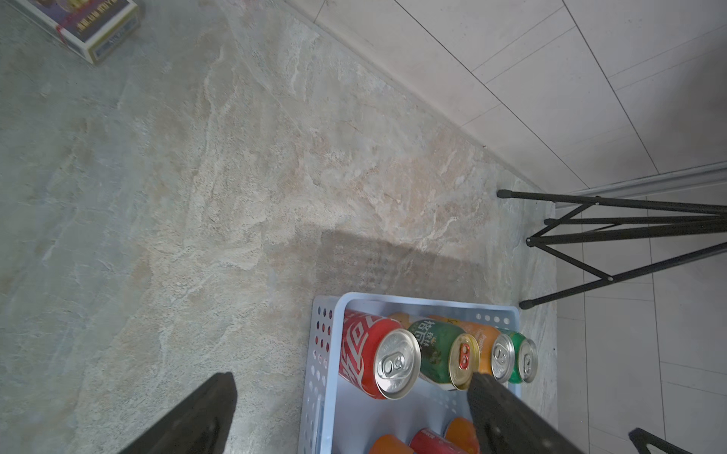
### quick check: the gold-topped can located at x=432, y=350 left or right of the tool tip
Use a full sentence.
Relative to the end effector, the gold-topped can located at x=432, y=350 falls on the right.

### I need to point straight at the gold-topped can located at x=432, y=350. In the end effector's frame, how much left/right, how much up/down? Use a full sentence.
To center the gold-topped can located at x=432, y=350 on the tool axis, the gripper moves 8.2 centimeters to the right and 12.8 centimeters down.

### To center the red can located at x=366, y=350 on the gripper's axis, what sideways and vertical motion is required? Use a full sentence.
The alignment correction needed for the red can located at x=366, y=350 in gripper coordinates is 1.1 centimeters to the right and 8.3 centimeters down.

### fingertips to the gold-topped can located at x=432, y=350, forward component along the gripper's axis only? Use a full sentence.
Counting only the direction the gripper points, the gold-topped can located at x=432, y=350 is ahead of the jaw tips by 12.2 centimeters.

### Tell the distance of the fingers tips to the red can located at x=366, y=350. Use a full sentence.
Right now, the red can located at x=366, y=350 is 11.9 centimeters from the gripper tips.

